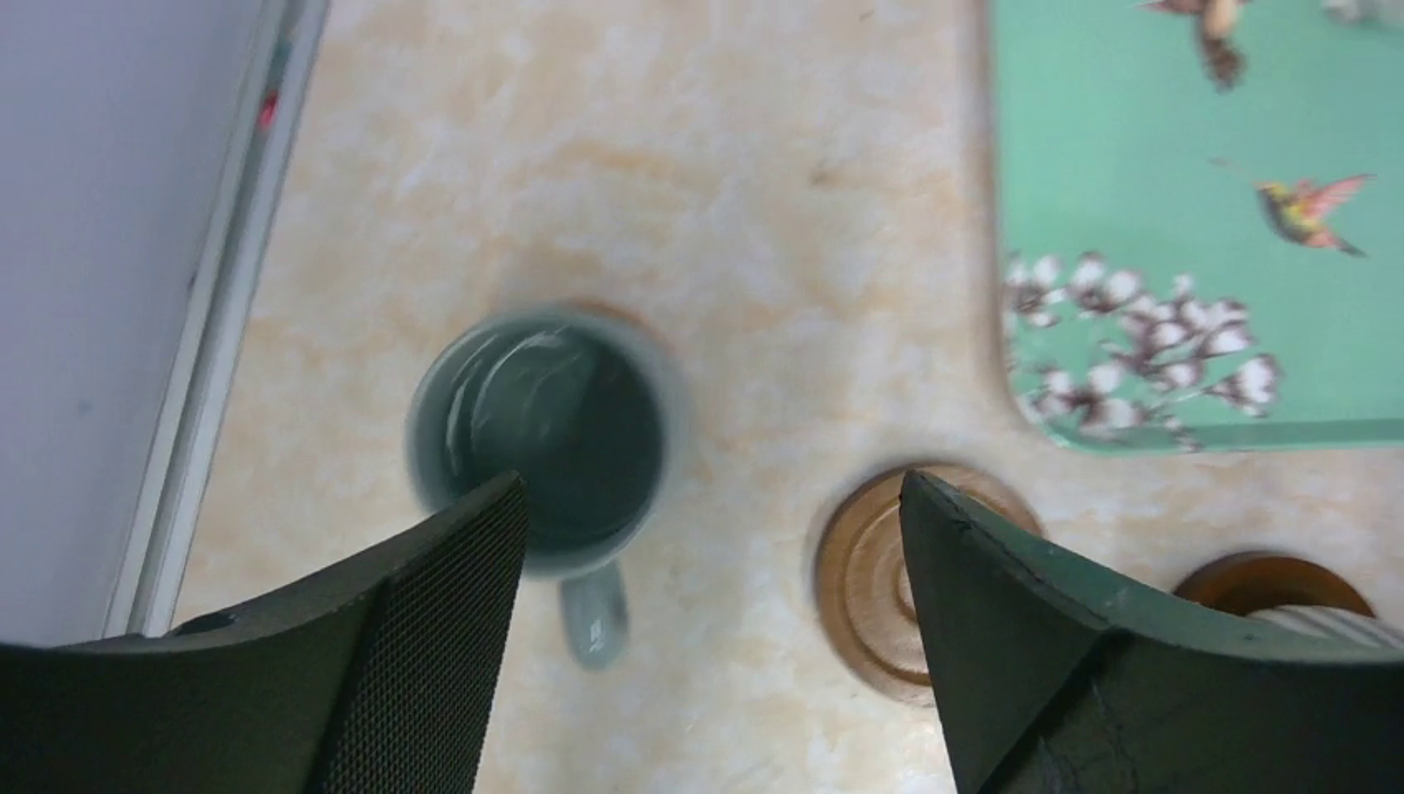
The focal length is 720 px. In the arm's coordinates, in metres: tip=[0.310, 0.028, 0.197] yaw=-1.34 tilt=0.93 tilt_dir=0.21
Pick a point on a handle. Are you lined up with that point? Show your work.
Handle: pixel (591, 594)
Going straight down, the gripper lands at: (702, 462)
Offset right in the image ≈ -0.040 m
Offset up in the image ≈ -0.043 m
Image right, in the arm's axes = (cos(yaw), sin(yaw)) = (cos(-1.34), sin(-1.34)) = (0.229, -0.973)
Image up, in the arm's axes = (-sin(yaw), cos(yaw)) = (0.973, 0.229)
Move = offset right * image right + offset up * image up = -0.040 * (0.229, -0.973) + (-0.043) * (0.973, 0.229) = (-0.051, 0.029) m
Target = tip + move = (0.310, 0.028) + (-0.051, 0.029) = (0.259, 0.057) m
Length of the move = sqrt((-0.051)^2 + 0.029^2) = 0.059 m
Lined up (within 0.02 m)? 0.059 >= 0.02, so no
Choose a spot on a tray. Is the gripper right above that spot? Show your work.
Tray: pixel (1201, 166)
Going straight down, the gripper lands at: (702, 462)
Offset right in the image ≈ 0.232 m
Offset up in the image ≈ 0.139 m
Image right, in the arm's axes = (cos(yaw), sin(yaw)) = (cos(-1.34), sin(-1.34)) = (0.229, -0.973)
Image up, in the arm's axes = (-sin(yaw), cos(yaw)) = (0.973, 0.229)
Move = offset right * image right + offset up * image up = 0.232 * (0.229, -0.973) + 0.139 * (0.973, 0.229) = (0.188, -0.194) m
Target = tip + move = (0.310, 0.028) + (0.188, -0.194) = (0.498, -0.166) m
Length of the move = sqrt(0.188^2 + (-0.194)^2) = 0.270 m
Lined up (within 0.02 m)? 0.270 >= 0.02, so no
